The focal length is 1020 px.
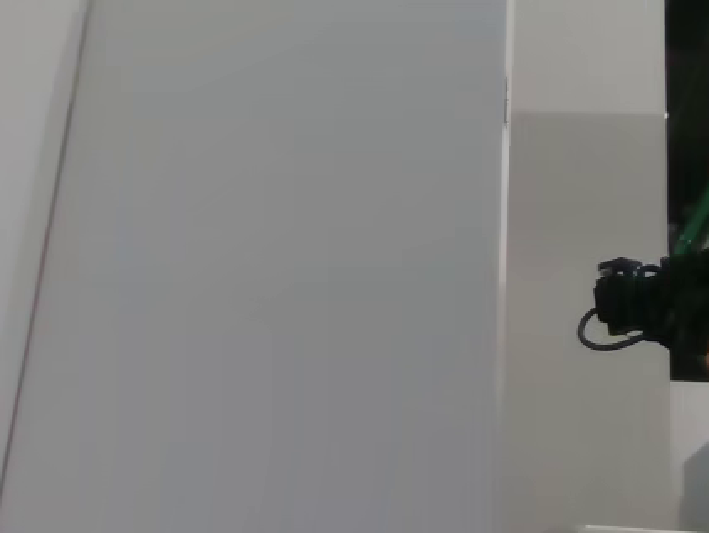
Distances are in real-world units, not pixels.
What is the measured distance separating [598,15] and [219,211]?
1.515 metres

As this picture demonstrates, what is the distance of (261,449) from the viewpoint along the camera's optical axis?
2.518ft

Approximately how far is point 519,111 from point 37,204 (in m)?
1.407

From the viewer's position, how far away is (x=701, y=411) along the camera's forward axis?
3.627 meters

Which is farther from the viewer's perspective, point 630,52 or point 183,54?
point 630,52

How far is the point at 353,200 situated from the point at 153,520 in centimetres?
29.6

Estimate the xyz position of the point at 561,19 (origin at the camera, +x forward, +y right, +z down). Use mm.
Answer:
(2138, 429, -511)

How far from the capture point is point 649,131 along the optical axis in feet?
6.734

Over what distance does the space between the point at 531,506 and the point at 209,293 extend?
1.183 m

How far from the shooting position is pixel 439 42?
0.903 m

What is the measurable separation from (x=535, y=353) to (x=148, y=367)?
123.1 centimetres

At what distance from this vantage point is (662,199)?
6.590 ft

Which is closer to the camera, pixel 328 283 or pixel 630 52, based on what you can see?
pixel 328 283

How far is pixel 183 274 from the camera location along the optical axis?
819mm

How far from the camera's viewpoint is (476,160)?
858 mm

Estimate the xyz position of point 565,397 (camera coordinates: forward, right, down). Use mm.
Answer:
(1889, 393, 245)

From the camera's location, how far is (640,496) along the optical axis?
6.031 feet

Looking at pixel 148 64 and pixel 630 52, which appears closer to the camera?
pixel 148 64

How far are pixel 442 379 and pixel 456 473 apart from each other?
0.073 metres

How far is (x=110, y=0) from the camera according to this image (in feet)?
3.004

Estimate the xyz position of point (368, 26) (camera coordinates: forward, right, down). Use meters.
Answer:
(0.907, 0.013, -0.210)
